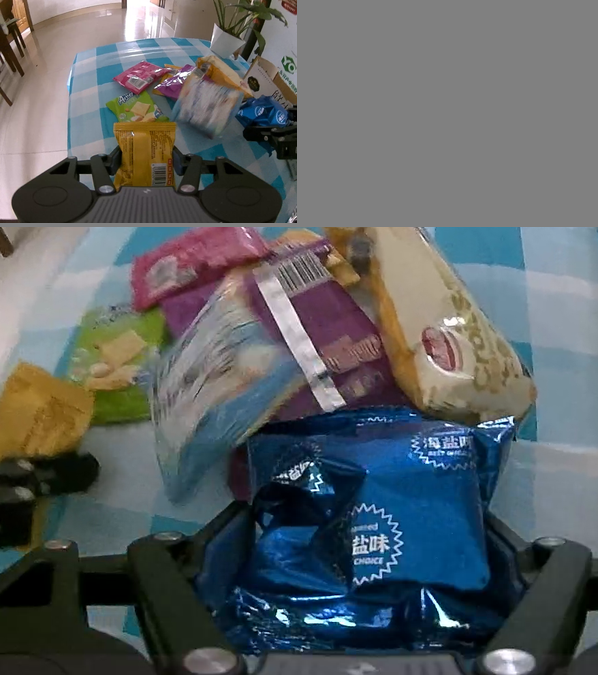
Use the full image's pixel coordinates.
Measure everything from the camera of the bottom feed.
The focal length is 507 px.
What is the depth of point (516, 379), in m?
0.192
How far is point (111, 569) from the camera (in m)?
0.082
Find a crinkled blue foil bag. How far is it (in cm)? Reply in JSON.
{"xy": [379, 530], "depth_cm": 11.5}
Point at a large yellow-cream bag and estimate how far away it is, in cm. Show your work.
Pixel: (447, 326)
Opposite edges: (387, 349), (466, 289)
Apparent size = sqrt((466 - 387)^2 + (349 - 289)^2) = 99 px
Physical size: about 3.9 cm
Distance from the camera = focal length * physical size / apparent size = 507 * 3.9 / 99 = 20.0 cm
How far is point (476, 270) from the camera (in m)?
0.280
